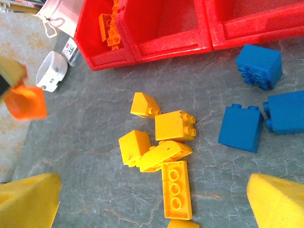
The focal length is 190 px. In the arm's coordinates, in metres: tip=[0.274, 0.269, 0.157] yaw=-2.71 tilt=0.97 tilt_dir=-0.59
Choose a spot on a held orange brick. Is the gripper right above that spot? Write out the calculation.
Held orange brick: pixel (27, 101)
Going straight down, the gripper lands at: (233, 178)
Gap right in the picture ≈ -0.143 m
Gap up in the picture ≈ 0.074 m
Picture right, in the arm's axes = (cos(yaw), sin(yaw)) = (cos(-2.71), sin(-2.71)) = (-0.908, -0.418)
Picture up, in the arm's axes = (-sin(yaw), cos(yaw)) = (0.418, -0.908)
Move = gap right × picture right + gap up × picture up = -0.143 × (-0.908, -0.418) + 0.074 × (0.418, -0.908) = (0.161, -0.007) m
Target = tip + move = (0.274, 0.269) + (0.161, -0.007) = (0.435, 0.262) m
Distance to move = √(0.161² + (-0.007)²) = 0.161 m
Lined up (within 0.02 m)? 0.161 ≥ 0.02, so no
